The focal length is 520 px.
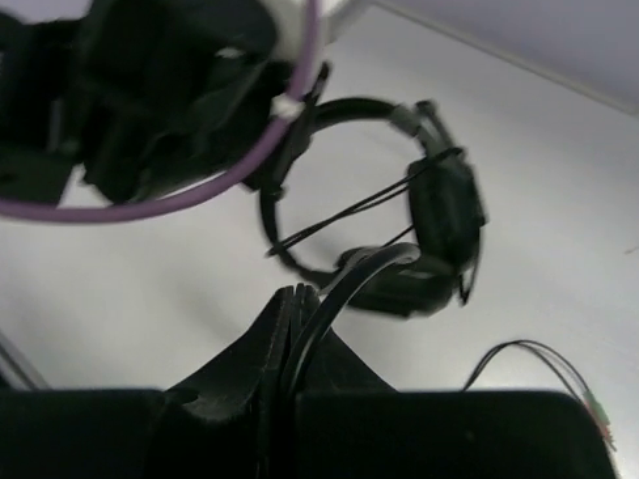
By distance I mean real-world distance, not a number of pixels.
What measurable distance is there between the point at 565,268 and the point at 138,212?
0.485 m

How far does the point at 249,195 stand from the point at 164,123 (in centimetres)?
42.3

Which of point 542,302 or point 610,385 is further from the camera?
point 542,302

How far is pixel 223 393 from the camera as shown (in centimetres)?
7.4

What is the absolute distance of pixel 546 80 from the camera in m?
0.709

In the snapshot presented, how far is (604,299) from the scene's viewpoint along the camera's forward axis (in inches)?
21.42

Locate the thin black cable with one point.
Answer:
(345, 285)

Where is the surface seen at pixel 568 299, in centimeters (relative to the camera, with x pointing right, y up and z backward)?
(26.3, -6.3, -54.7)

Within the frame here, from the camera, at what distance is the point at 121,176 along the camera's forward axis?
246mm

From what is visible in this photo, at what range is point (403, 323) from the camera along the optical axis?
0.548 meters

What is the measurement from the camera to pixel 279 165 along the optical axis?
333mm

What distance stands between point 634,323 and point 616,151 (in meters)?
0.230

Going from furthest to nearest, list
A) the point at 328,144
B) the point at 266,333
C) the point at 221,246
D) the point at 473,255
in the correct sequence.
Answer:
the point at 328,144, the point at 221,246, the point at 473,255, the point at 266,333

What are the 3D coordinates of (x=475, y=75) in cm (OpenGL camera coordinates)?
(22.0, 23.1, -72.4)

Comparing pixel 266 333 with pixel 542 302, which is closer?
pixel 266 333

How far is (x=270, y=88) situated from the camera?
288mm

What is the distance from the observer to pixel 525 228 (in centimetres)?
59.4

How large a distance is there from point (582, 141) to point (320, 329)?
653 mm
